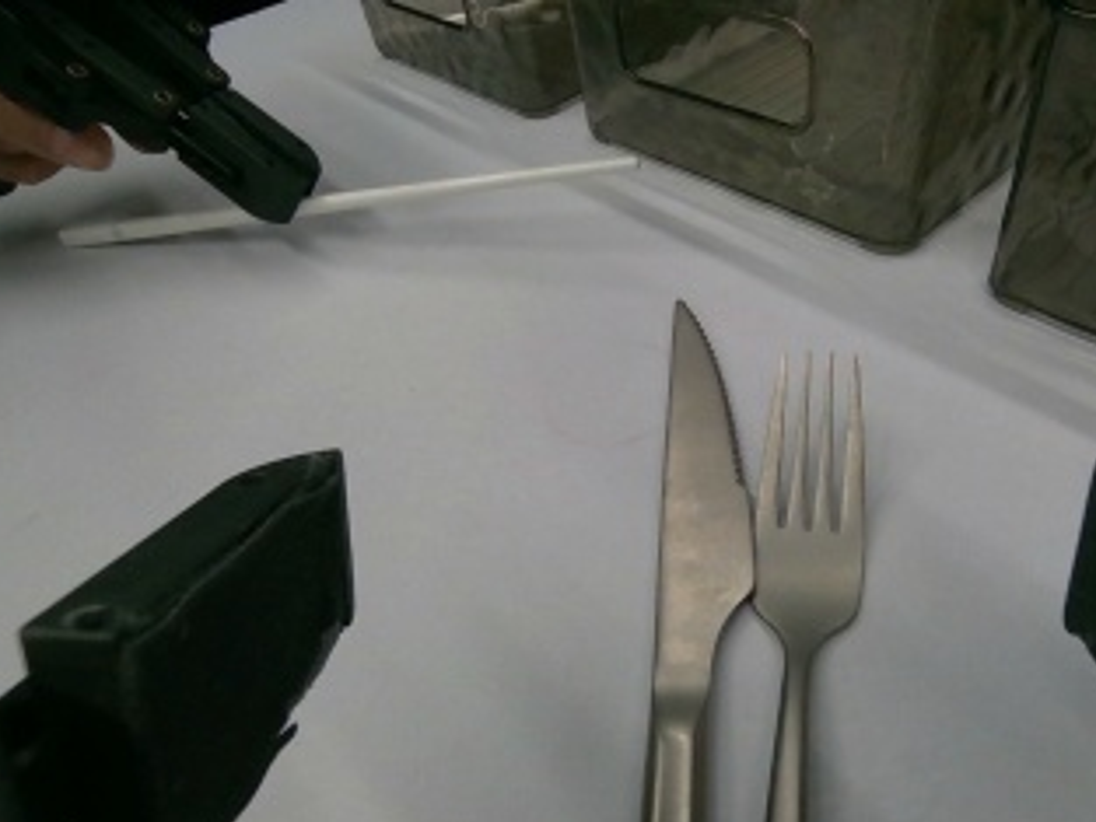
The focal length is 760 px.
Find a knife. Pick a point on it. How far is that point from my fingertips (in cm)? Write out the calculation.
Where the fingertips would meet: pixel (689, 477), depth ≈ 11.2 cm
Knife: pixel (705, 582), depth ≈ 16.1 cm
Ahead = object depth - fingertip depth = 16.1 - 11.2 = 4.9 cm
Right of the fingertips ≈ 0.7 cm
Down from the fingertips ≈ 2.6 cm
Straight-line distance = sqrt(ahead^2 + right^2 + down^2) = sqrt(4.9^2 + 0.7^2 + 2.6^2) = 5.6 cm
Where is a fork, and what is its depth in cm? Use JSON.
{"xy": [807, 540], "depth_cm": 16.5}
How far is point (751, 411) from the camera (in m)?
0.194
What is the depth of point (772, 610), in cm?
15.4
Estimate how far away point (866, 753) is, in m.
0.135
